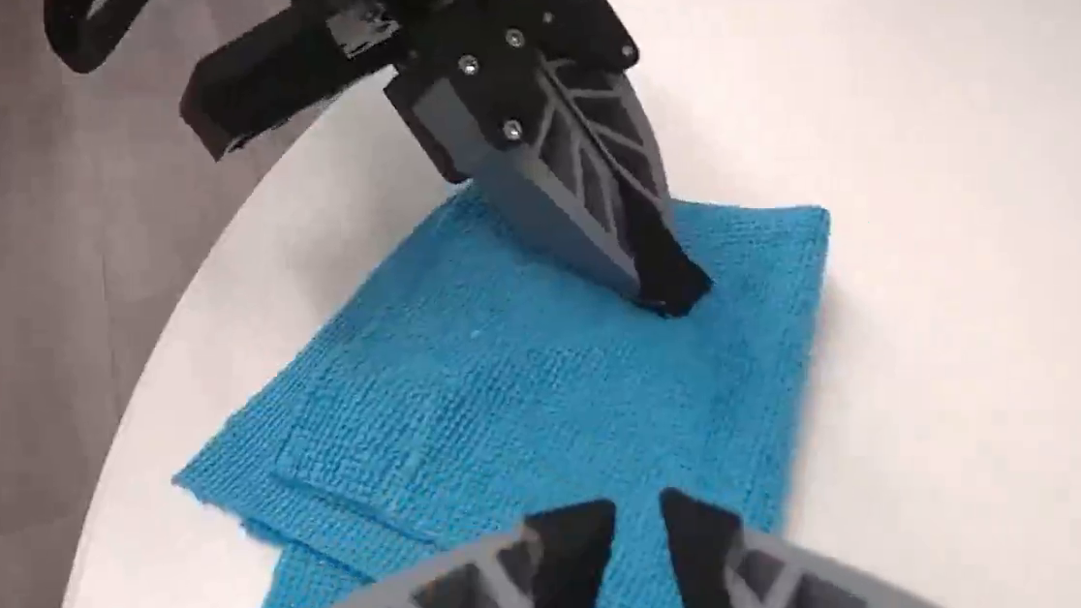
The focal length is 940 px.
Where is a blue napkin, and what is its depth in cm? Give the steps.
Position in the image: (482, 388)
Edges: (279, 375), (785, 486)
Apparent size = √((785 − 279)² + (486 − 375)²) = 518 px
Actual size ≈ 12.3 cm
Distance = focal length × actual size ÷ apparent size = 940 × 12.3 ÷ 518 = 22.3 cm
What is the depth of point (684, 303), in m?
0.253
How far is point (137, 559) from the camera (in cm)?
19.1
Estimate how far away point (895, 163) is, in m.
0.343
